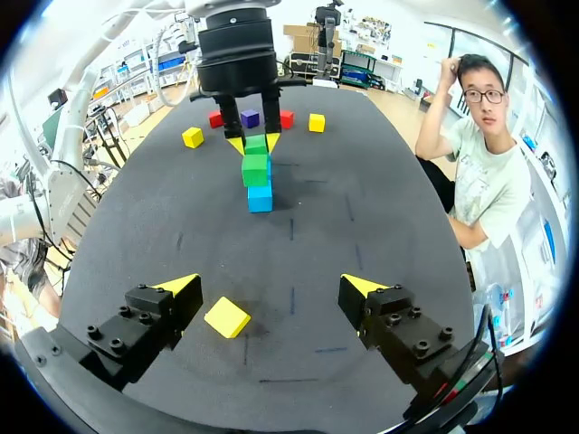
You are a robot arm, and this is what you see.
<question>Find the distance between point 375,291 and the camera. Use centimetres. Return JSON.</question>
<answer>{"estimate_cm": 7.5}</answer>
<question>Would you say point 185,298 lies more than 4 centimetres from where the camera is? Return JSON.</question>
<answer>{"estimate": true}</answer>
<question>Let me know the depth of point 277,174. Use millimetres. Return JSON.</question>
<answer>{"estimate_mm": 299}</answer>
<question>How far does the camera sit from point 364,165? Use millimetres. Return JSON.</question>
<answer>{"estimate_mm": 318}</answer>
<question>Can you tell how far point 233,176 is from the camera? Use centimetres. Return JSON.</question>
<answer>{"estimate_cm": 29.5}</answer>
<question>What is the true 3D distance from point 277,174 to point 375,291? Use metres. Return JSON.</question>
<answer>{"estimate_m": 0.248}</answer>
